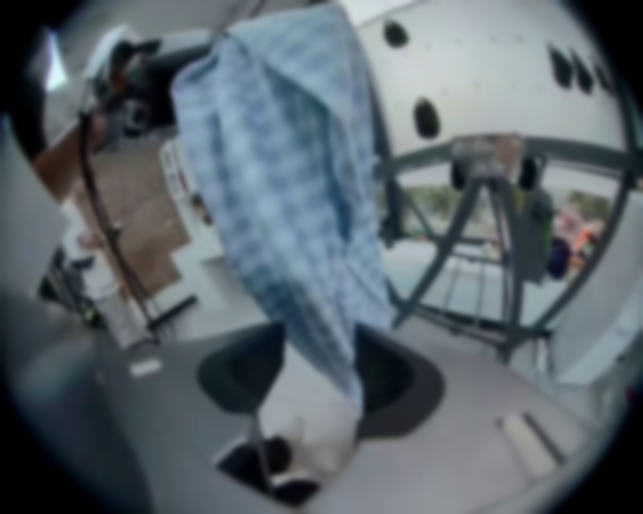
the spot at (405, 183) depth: 890 millimeters
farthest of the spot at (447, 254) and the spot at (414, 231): the spot at (414, 231)
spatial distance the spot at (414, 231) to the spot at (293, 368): 1038 millimeters
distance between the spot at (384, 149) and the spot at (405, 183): 269 millimeters
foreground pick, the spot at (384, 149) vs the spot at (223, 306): the spot at (384, 149)
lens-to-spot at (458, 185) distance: 663 millimeters
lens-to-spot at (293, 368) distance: 750 millimeters
